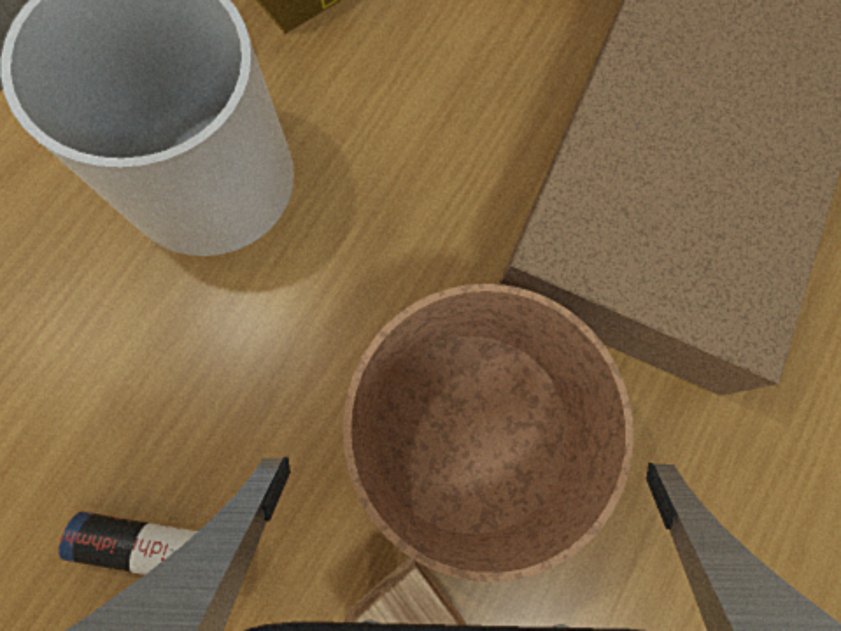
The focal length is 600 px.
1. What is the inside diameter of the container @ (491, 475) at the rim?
Roughly 0.10 m.
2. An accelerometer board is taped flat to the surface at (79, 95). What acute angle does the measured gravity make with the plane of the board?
Roughly 0 deg.
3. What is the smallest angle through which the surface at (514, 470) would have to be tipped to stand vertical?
Roughly 90 deg.
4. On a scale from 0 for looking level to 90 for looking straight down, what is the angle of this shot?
Roughly 77 deg.
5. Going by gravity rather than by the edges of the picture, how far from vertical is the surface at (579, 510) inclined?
Roughly 7 deg.
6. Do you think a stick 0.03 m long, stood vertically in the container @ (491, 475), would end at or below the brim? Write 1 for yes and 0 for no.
1
